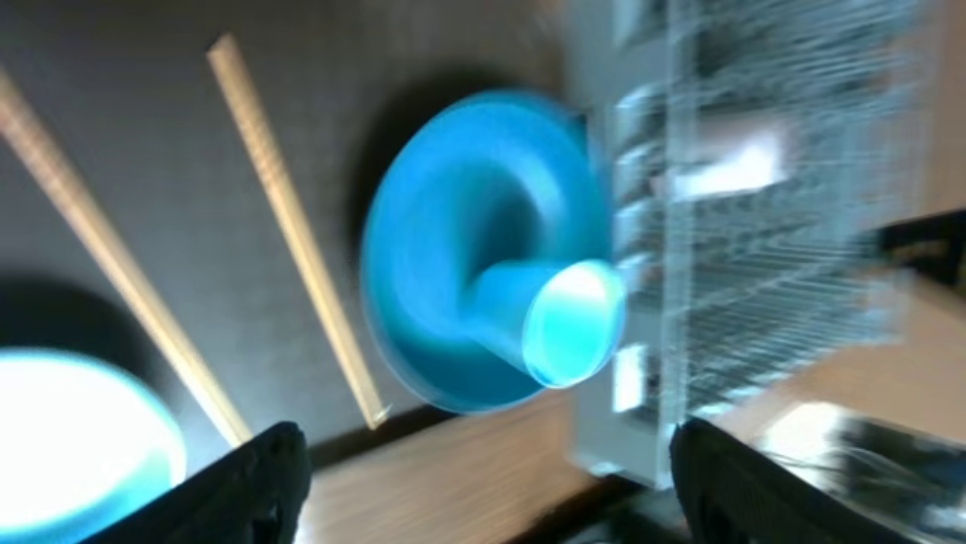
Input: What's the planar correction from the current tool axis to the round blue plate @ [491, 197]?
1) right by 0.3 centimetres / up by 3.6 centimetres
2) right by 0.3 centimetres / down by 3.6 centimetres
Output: 2)
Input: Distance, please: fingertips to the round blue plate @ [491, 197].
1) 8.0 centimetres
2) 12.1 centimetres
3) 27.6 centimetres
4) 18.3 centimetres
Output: 3)
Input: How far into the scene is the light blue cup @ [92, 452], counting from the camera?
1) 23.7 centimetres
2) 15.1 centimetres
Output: 1)
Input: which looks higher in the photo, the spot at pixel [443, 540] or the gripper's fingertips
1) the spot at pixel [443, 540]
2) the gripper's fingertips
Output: 2)
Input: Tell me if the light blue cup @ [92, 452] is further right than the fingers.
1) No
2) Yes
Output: 1)
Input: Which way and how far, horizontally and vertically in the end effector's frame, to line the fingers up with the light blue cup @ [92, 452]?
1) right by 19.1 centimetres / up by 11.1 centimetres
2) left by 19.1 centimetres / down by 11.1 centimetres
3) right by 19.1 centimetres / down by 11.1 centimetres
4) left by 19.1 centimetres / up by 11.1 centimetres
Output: 2)
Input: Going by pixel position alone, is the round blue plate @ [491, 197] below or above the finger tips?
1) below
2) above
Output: 2)
